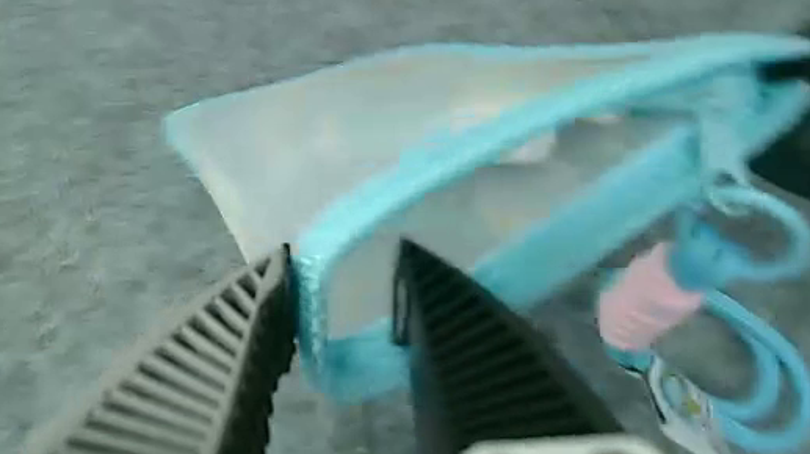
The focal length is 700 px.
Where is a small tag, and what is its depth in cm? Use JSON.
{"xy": [682, 404], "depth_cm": 20.5}
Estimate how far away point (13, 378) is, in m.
0.24
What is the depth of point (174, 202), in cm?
27.0
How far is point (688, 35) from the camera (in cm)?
28.9
